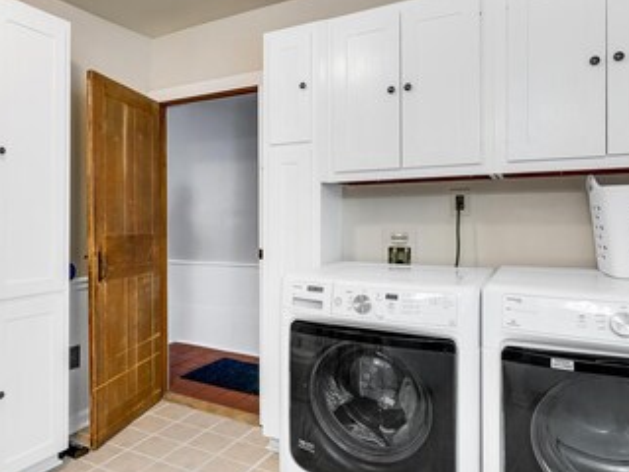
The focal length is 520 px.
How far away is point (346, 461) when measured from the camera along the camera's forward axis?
1995mm

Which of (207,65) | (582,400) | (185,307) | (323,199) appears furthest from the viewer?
(185,307)

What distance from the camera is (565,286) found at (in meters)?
1.90

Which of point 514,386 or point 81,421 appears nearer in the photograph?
point 514,386

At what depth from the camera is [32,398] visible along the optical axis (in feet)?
7.33

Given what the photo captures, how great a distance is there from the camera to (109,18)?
3.05 meters

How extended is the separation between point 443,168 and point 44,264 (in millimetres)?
1872

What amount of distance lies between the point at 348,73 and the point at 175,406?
7.62 feet

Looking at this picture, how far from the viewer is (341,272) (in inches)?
89.7

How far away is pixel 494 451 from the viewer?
1851 millimetres

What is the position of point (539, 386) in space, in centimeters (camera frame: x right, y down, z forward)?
(65, 46, 178)

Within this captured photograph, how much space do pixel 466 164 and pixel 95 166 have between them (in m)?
1.79

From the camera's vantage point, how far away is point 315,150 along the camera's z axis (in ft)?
8.50

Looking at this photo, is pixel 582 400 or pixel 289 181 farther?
pixel 289 181

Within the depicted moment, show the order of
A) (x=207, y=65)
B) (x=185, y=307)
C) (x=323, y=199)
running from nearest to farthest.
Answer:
(x=323, y=199), (x=207, y=65), (x=185, y=307)

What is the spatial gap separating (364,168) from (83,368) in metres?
1.98

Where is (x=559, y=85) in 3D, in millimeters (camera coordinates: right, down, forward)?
(889, -576, 2212)

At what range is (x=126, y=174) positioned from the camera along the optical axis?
2904 mm

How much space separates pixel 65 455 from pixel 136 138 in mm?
1832

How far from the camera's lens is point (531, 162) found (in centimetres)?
226

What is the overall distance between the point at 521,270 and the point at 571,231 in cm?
31

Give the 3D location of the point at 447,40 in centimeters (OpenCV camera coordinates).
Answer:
(52, -83, 234)

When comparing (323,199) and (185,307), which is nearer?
(323,199)
